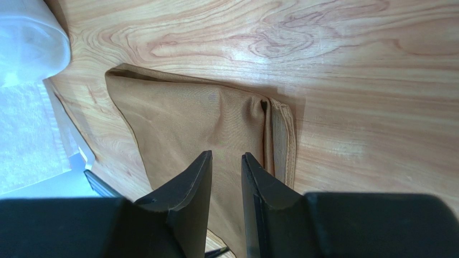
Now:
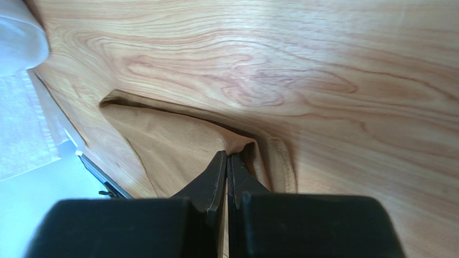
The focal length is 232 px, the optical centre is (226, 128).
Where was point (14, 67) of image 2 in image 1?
[36, 74]
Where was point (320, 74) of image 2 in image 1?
[350, 0]
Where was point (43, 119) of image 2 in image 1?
[57, 130]
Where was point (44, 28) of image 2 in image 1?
[68, 35]
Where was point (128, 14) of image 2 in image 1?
out of view
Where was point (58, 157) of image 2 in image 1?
[69, 169]
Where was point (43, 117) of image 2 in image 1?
[57, 129]
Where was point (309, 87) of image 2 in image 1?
[339, 18]
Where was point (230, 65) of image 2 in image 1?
[258, 18]
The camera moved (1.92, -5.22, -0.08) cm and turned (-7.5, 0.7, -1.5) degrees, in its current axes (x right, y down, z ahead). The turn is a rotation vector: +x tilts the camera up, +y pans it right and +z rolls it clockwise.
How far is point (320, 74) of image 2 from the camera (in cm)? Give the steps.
Same point in image 1: (350, 0)
Lens distortion: small
Corrected for the turn = (350, 0) rotated by (7.5, -0.7, 1.5) degrees = (361, -38)
Parallax in y = -38 - 74 = -112 px
Pixels from centre = -38 - 128 = -166 px
Depth = (focal length × move down - pixels from centre × move ahead) / parallax = (232 × (-5.22) - (-166) × (-0.08)) / (-112) = (-1211.04 - 13.28) / (-112) = -1224.32 / (-112) = 10.9 cm
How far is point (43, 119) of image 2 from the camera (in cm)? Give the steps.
Same point in image 1: (57, 130)
Lens distortion: small
Corrected for the turn = (57, 130) rotated by (7.5, -0.7, 1.5) degrees = (52, 95)
Parallax in y = 95 - 119 = -24 px
Pixels from centre = 95 - 128 = -33 px
Depth = (focal length × move down - pixels from centre × move ahead) / parallax = (232 × (-5.22) - (-33) × (-0.08)) / (-24) = (-1211.04 - 2.64) / (-24) = -1213.68 / (-24) = 50.6 cm
